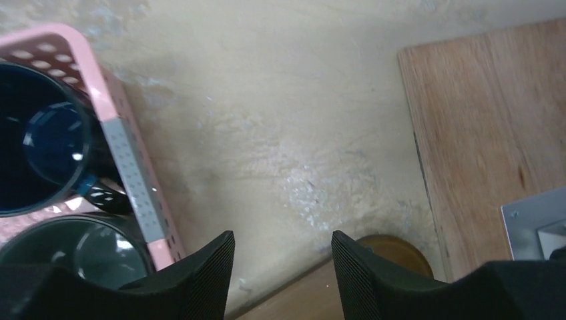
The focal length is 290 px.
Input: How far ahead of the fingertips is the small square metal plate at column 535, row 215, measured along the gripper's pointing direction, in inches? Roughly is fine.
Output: 4 in in the pointing direction.
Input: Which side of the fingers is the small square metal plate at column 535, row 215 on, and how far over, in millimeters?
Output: 251 mm right to line up with the small square metal plate at column 535, row 215.
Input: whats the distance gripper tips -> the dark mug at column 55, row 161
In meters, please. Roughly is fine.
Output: The gap is 0.22 m.
